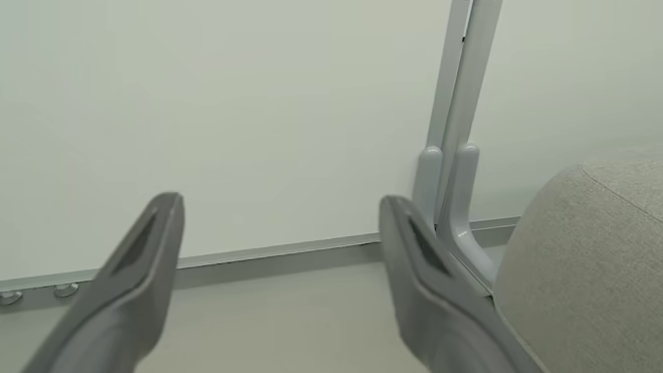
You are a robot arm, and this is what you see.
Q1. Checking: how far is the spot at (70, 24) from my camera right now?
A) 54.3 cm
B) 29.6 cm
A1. A)

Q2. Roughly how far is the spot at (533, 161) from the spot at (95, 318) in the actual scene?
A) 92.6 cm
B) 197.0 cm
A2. A)

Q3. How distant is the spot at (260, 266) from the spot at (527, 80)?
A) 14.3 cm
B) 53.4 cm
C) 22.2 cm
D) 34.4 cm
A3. B)

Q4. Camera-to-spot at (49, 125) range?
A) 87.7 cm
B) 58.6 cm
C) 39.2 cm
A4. B)

